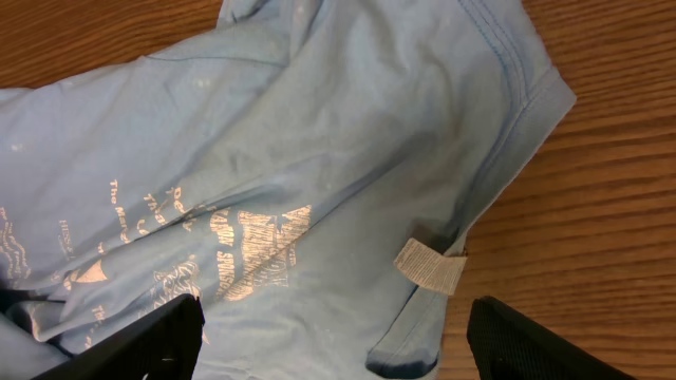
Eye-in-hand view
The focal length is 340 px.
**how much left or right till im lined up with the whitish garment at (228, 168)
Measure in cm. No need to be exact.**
7 cm left

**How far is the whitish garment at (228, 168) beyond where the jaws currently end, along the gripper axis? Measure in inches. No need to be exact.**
~6 in

